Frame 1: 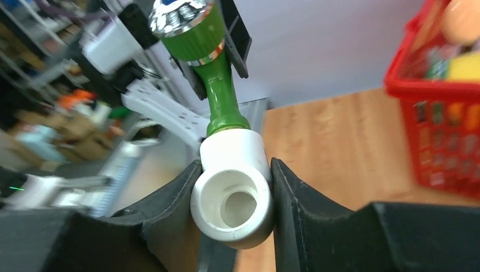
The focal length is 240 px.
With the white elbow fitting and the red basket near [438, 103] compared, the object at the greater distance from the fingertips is the red basket.
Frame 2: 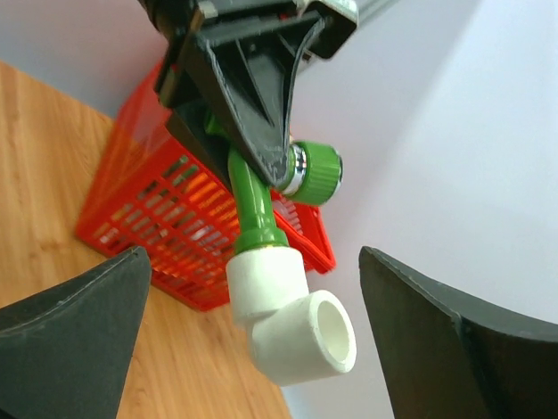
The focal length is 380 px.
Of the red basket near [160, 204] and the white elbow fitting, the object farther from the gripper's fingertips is the red basket.
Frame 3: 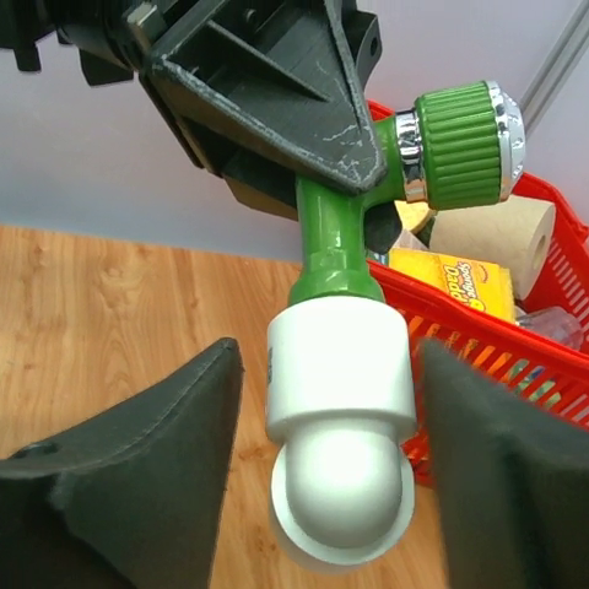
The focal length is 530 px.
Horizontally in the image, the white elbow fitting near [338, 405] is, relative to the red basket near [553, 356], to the left.
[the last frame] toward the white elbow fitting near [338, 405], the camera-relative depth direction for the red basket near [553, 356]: closer
